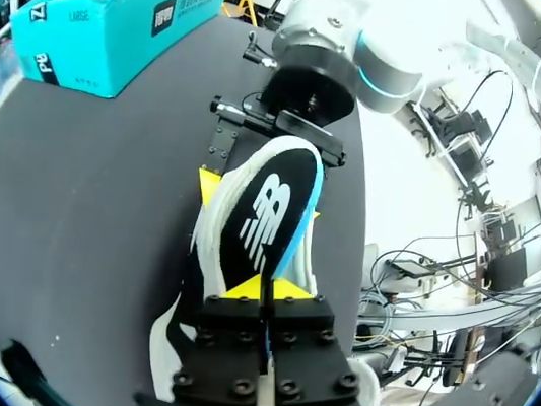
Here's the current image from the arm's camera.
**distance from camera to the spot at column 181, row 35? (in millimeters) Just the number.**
283

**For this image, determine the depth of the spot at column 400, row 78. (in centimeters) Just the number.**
21.3

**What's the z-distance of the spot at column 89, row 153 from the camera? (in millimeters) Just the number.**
175

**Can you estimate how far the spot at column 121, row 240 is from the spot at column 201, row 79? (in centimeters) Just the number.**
25.0

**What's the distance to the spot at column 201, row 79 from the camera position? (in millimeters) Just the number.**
274

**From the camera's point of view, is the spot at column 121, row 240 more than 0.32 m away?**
no

